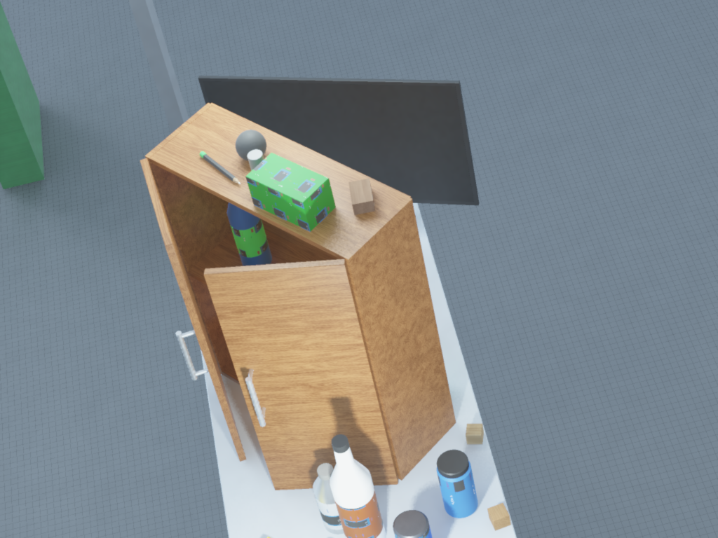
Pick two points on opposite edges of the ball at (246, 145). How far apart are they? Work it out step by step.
Actual span ≈ 5.5 cm
Edge pixels: (235, 149), (264, 139)
Span in the image = √((264 - 235)² + (149 - 139)²) = 31 px
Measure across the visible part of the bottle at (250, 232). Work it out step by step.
Actual span ≈ 5.9 cm
Edge pixels: (234, 237), (263, 229)
Span in the image = √((263 - 234)² + (237 - 229)²) = 30 px
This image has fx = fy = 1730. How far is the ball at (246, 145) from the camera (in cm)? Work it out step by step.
Depth = focal length × actual span / span in the image = 1730 × 5.5 / 31 = 306.9 cm
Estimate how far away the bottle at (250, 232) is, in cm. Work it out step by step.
Depth = focal length × actual span / span in the image = 1730 × 5.9 / 30 = 340.2 cm
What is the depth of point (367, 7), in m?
5.735
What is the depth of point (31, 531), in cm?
444.0
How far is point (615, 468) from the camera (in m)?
4.277
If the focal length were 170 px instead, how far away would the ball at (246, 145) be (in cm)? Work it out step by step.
Depth = focal length × actual span / span in the image = 170 × 5.5 / 31 = 30.2 cm
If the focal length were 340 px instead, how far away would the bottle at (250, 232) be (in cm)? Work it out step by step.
Depth = focal length × actual span / span in the image = 340 × 5.9 / 30 = 66.9 cm
